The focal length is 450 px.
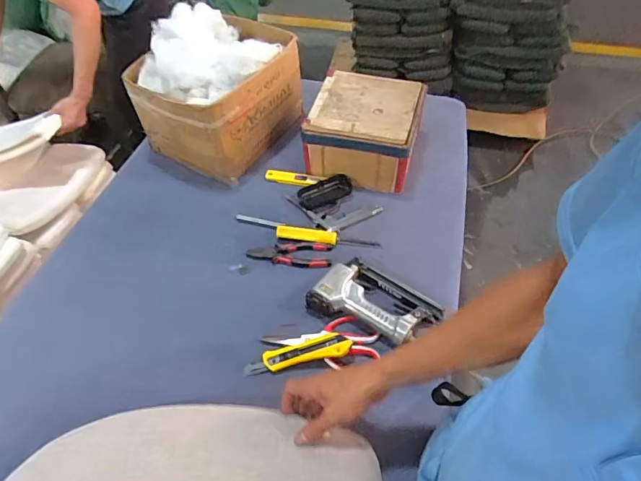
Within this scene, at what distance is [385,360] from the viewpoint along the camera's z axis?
0.527 m

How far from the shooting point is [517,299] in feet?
1.534

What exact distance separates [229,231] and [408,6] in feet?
4.814

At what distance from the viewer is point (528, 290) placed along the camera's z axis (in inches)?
18.31

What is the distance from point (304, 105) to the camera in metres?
1.093

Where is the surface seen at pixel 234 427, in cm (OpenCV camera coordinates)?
(-10.9, 23.8, 56.9)

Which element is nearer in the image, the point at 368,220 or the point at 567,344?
the point at 567,344

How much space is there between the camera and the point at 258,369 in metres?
0.700

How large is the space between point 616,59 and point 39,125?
254.3 centimetres

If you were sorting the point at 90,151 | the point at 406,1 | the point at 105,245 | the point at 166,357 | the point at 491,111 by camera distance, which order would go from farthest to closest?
the point at 491,111 → the point at 406,1 → the point at 90,151 → the point at 105,245 → the point at 166,357

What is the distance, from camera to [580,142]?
2.109 metres

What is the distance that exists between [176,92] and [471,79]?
1.485 metres

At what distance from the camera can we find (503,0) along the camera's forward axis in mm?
1677

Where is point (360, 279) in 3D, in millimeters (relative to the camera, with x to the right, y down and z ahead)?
(71, 70, 789)

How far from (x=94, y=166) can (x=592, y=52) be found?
2.338 meters

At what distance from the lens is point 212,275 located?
2.700ft

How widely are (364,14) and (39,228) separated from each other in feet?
4.949

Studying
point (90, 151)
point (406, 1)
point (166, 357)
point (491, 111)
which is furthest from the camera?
point (491, 111)

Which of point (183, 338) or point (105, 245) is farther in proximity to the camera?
point (105, 245)

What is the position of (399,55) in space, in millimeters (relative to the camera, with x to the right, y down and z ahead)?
(352, -826, 1988)

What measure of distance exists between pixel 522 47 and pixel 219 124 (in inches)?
60.75

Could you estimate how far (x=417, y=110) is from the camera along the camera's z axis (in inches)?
34.93

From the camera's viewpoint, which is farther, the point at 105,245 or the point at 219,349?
the point at 105,245
